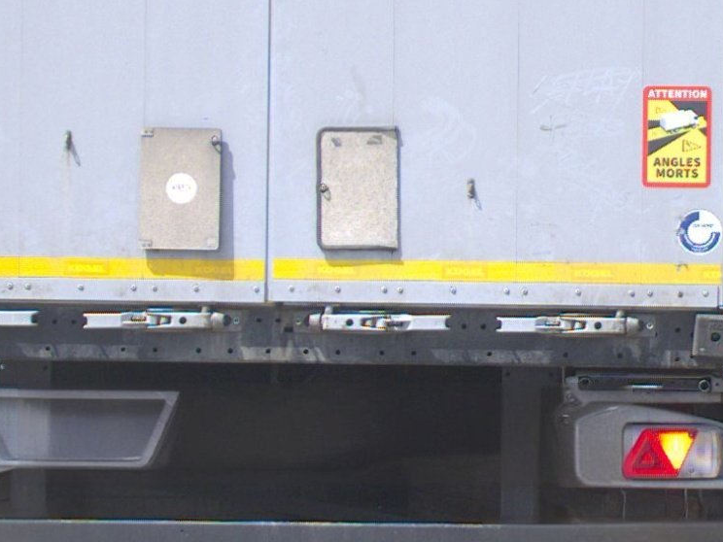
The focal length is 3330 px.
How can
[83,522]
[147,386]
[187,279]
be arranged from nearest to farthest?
[187,279] → [83,522] → [147,386]

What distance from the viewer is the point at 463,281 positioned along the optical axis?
324 inches

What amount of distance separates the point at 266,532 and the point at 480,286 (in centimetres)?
163

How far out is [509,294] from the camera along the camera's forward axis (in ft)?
27.0

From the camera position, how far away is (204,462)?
27.8 ft

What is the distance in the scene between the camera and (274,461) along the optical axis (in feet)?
27.7

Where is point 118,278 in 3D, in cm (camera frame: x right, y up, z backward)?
(-61, -2, -830)

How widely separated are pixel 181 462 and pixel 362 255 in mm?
701

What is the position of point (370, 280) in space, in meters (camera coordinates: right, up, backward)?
(0.02, -0.02, -8.24)

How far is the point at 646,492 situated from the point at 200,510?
1476 mm

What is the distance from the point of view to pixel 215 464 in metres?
8.54

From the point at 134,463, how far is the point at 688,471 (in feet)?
4.60

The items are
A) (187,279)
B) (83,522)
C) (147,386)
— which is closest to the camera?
(187,279)

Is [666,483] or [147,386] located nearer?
[666,483]

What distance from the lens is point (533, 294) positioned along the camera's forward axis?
26.9 feet

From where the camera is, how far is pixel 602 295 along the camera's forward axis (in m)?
8.20

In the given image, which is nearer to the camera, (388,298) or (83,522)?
(388,298)

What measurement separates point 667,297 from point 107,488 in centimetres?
179

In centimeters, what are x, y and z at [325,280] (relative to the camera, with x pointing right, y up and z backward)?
(-9, -2, -826)

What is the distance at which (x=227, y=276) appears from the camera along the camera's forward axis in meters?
8.26

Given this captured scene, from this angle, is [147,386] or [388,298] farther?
[147,386]

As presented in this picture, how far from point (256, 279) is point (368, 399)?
5610 millimetres

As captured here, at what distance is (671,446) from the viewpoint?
839 centimetres
